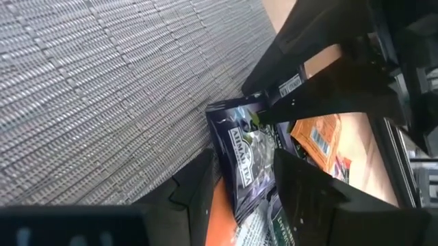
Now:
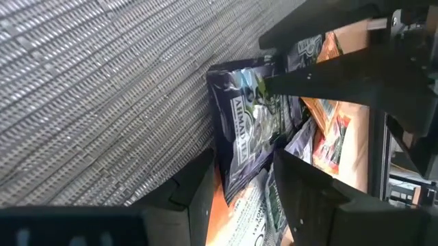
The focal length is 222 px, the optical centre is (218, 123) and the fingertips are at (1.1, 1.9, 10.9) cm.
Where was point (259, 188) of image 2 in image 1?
[261, 217]
